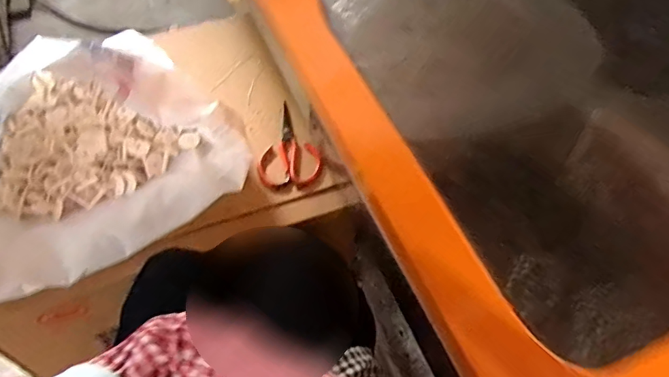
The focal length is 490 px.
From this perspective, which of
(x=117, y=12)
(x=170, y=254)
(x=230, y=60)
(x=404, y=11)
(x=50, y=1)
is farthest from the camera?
(x=117, y=12)

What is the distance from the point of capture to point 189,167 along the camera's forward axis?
2.491 feet

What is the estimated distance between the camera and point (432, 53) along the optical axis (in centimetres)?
86.5

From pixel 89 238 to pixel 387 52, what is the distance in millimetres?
564

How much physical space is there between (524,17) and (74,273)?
2.581 ft

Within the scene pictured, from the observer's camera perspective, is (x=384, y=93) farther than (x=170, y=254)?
Yes

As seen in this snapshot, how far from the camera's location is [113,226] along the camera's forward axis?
66.4 centimetres

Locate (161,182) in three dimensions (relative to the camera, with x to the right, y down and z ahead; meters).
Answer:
(-0.263, -0.009, 0.727)

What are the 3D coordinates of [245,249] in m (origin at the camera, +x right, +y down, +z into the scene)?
(-0.120, 0.082, 0.653)

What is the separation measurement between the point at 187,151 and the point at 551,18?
63.5cm

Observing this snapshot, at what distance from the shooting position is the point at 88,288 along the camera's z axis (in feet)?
2.06

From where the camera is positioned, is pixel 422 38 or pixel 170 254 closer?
pixel 170 254

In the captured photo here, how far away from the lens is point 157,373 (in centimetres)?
28.4

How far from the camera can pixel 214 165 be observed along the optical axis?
777mm

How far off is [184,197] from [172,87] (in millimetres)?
163

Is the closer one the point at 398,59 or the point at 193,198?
the point at 193,198

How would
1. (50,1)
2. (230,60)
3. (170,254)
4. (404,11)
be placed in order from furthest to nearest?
(50,1) → (230,60) → (404,11) → (170,254)

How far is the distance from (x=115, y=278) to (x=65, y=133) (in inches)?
9.51

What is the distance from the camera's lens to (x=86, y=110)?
739 mm

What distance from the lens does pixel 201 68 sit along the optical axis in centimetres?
90.5

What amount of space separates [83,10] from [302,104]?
1.39 meters

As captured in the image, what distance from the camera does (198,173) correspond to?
0.76m

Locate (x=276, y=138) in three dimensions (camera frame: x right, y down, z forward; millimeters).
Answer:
(-102, -87, 843)
